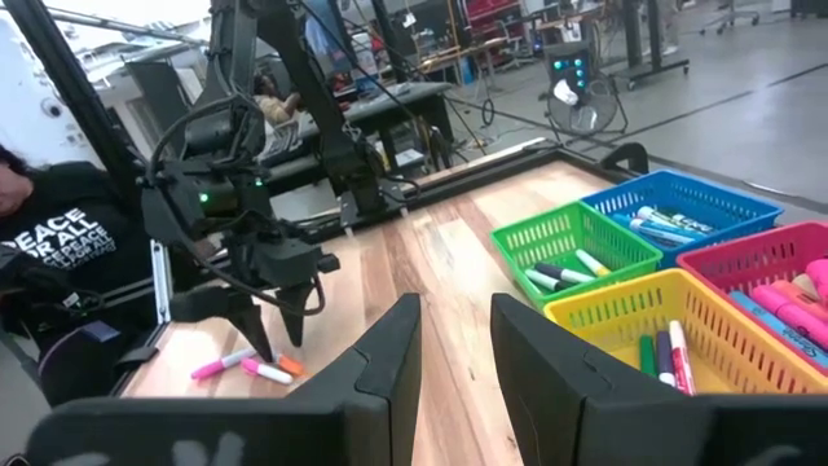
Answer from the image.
For the fingertips to meet the yellow tray at <743, 363>, what sideways, vertical and forward/back shift is required in millimetres? -> Right 202 millimetres / down 117 millimetres / forward 127 millimetres
Is the green tray at <545, 238> rightward of where the gripper currently is? -> Yes
How far forward is the yellow marker at <585, 258>, measured from the fingertips along where the gripper points in millimetres? -> 321 millimetres
What's the horizontal offset of the yellow marker at <585, 258> from the tool tip in this view in millimetres? -> Right 174 millimetres
How far ahead of the fingertips, along the gripper's axis, is the green tray at <545, 238> in millimetres? -> 356 millimetres
